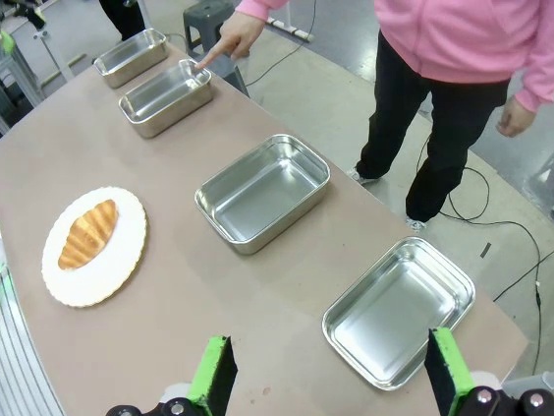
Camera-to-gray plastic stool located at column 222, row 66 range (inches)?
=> The gray plastic stool located at column 222, row 66 sits about 56 in away.
